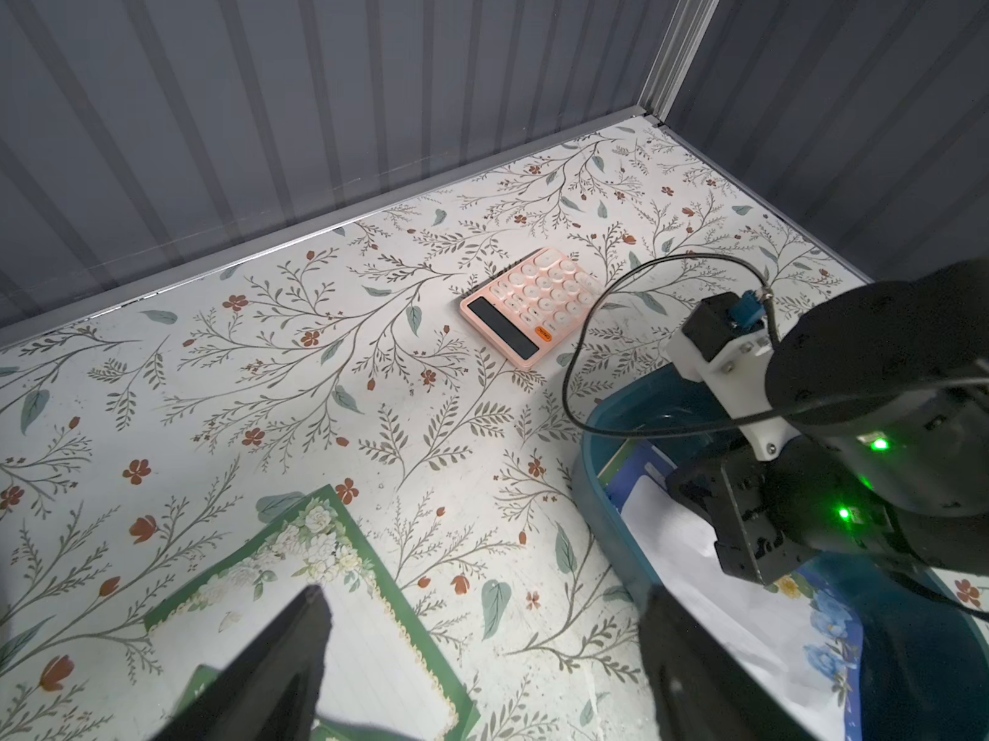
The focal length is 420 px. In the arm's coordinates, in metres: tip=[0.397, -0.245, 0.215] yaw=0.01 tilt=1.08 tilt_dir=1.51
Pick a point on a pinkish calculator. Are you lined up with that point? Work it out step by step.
Pinkish calculator: at (526, 310)
Going straight down, the gripper lands at: (440, 649)
Offset right in the image ≈ 0.064 m
Offset up in the image ≈ 0.248 m
Image right, in the arm's axes = (cos(yaw), sin(yaw)) = (cos(0.01), sin(0.01)) = (1.000, 0.010)
Image up, in the arm's axes = (-sin(yaw), cos(yaw)) = (-0.010, 1.000)
Move = offset right · image right + offset up · image up = 0.064 · (1.000, 0.010) + 0.248 · (-0.010, 1.000) = (0.062, 0.249) m
Goal = tip + move = (0.397, -0.245) + (0.062, 0.249) = (0.459, 0.004) m
Distance to move = √(0.062² + 0.249²) = 0.257 m
Lined up (within 0.02 m)? 0.257 ≥ 0.02, so no
